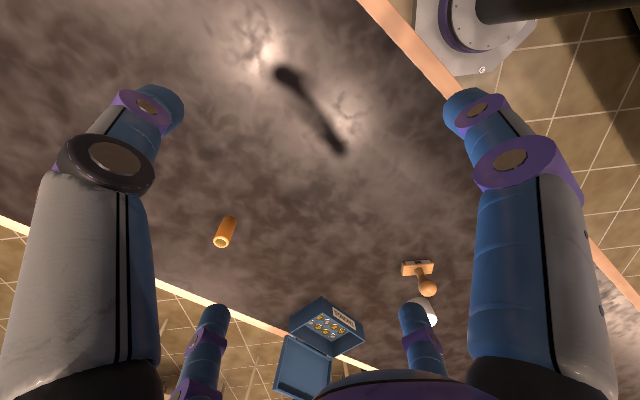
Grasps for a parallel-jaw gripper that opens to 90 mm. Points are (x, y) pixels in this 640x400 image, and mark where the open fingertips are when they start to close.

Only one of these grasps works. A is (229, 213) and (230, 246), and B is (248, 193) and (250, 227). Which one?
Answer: A

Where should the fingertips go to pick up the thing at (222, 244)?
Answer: [[212, 225], [239, 235]]

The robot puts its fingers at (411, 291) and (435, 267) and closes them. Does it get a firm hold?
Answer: Yes

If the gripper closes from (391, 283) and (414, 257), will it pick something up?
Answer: No

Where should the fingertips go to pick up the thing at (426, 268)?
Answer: [[412, 291], [436, 267]]

